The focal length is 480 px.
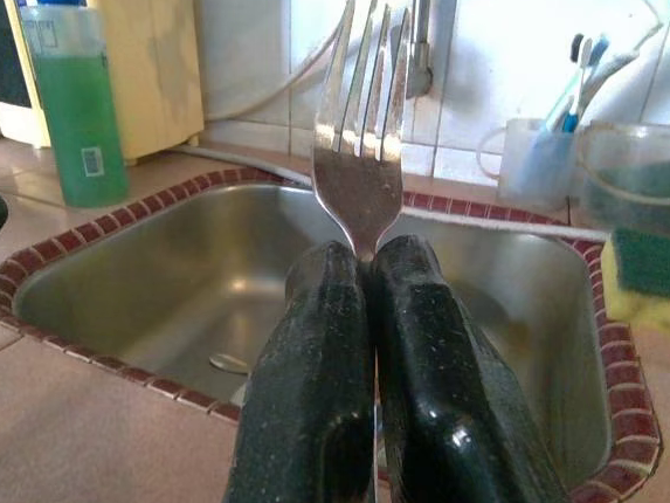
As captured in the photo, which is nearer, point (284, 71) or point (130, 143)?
point (130, 143)

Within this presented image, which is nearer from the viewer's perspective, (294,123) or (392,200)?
(392,200)

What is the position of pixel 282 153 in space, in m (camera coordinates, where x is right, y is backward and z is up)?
(-0.067, -0.593, 0.124)

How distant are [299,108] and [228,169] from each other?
11.8 cm

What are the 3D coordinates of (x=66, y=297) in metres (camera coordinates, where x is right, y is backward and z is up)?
(-0.208, -0.359, -0.036)

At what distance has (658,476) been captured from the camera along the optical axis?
19.8 centimetres

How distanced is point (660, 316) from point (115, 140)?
1.430 ft

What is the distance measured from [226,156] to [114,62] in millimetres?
156

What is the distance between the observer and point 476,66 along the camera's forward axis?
0.475 m

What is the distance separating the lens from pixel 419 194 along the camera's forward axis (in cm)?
48.6

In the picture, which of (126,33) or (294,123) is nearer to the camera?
(126,33)

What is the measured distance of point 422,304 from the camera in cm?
7.0

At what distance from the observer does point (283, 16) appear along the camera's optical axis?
532 mm

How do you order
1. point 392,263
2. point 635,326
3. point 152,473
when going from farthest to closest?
point 635,326, point 152,473, point 392,263

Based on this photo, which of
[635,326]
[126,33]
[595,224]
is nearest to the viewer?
[635,326]

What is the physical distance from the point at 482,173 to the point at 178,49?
36.7cm

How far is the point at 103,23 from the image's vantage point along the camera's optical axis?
1.375ft

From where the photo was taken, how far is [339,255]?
91 mm

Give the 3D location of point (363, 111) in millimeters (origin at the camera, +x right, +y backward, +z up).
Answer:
(7, -125, 38)

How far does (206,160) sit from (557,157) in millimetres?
377

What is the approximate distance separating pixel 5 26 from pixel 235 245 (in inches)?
13.01

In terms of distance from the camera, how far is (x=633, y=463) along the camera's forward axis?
20.5 cm

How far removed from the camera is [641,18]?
0.350m
